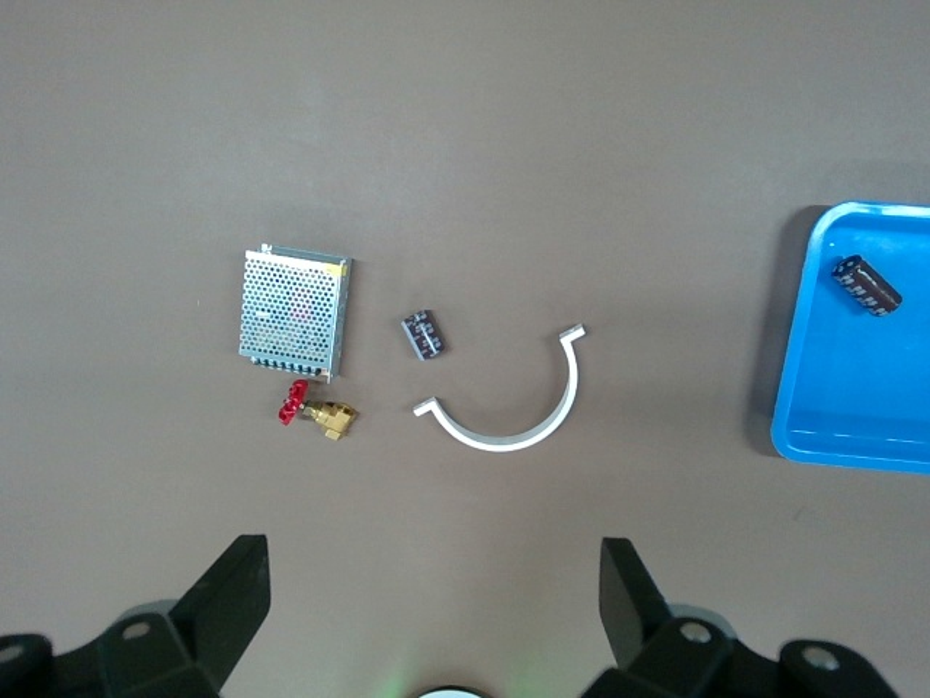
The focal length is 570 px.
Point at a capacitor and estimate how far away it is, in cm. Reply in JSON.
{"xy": [868, 284], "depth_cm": 53.9}
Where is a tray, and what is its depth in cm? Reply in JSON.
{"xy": [813, 422], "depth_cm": 60.0}
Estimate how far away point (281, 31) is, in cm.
55.3
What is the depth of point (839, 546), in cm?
63.1
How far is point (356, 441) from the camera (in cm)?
63.8
